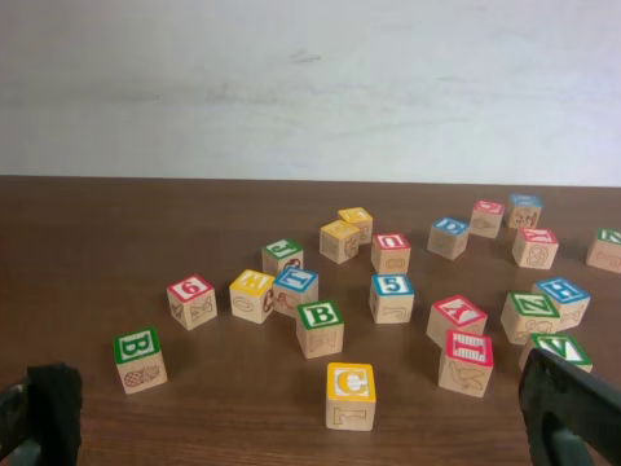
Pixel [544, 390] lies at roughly 0.082 metres from the camera.
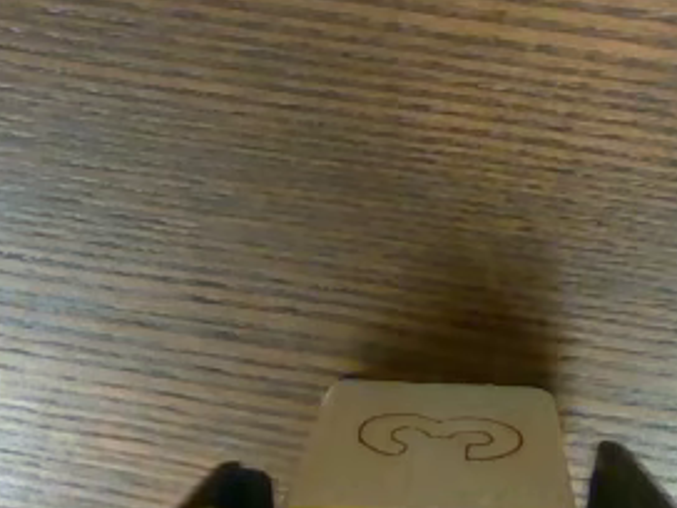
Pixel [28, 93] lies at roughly 0.108 metres from the camera.
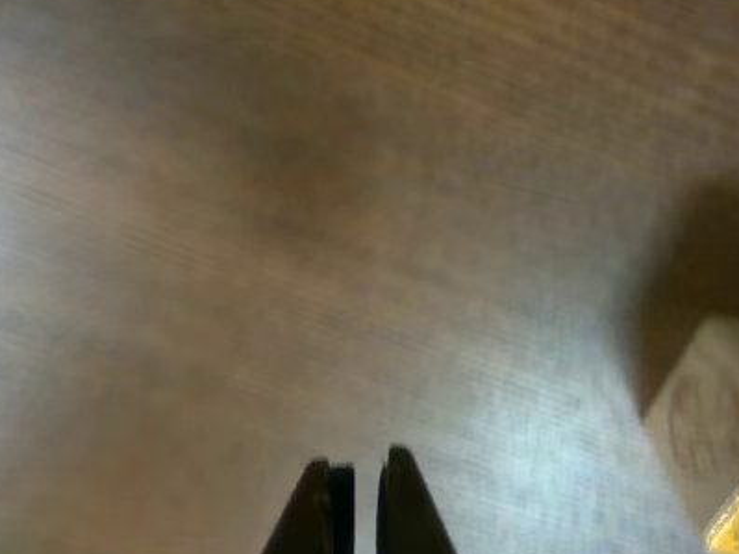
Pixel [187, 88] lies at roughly 0.100 metres from the camera.
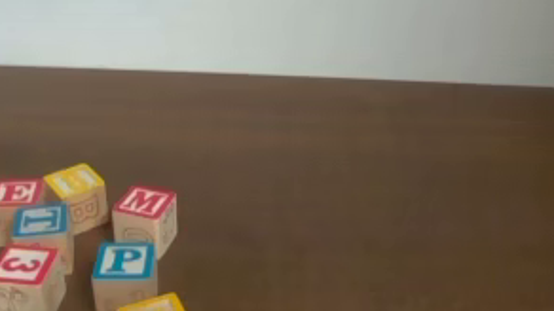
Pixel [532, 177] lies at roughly 0.485 metres from the camera.
